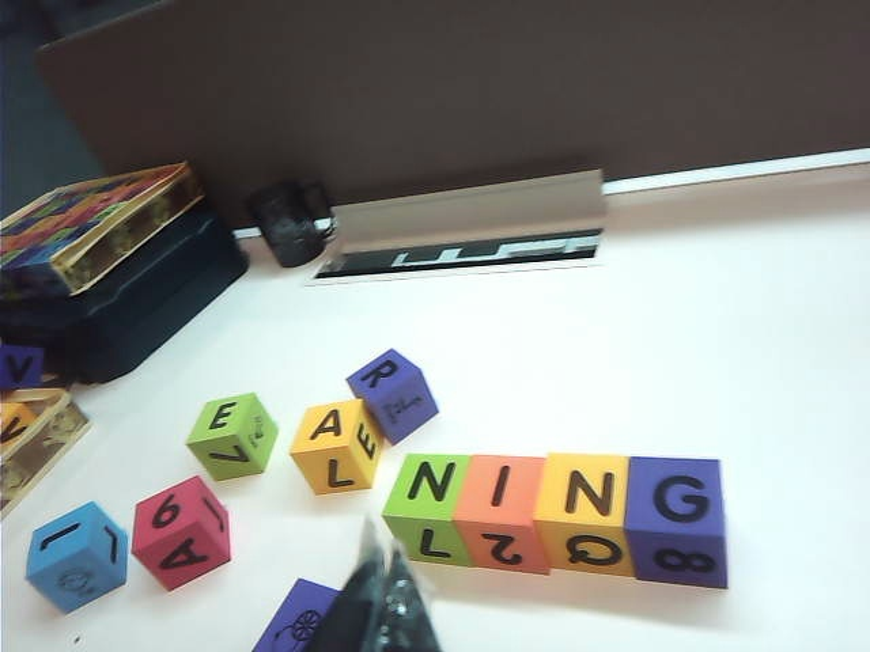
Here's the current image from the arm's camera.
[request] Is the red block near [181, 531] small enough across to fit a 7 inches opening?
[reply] yes
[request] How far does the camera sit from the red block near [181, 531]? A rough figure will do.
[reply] 18 inches from the camera.
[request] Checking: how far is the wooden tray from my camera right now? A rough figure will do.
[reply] Depth: 26 inches.
